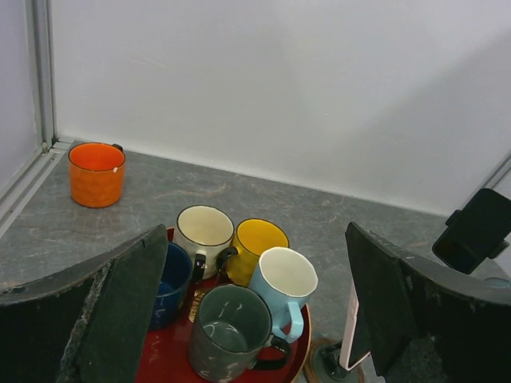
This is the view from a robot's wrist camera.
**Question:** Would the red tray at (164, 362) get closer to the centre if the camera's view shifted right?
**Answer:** no

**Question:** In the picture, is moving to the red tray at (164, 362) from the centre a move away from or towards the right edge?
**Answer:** away from

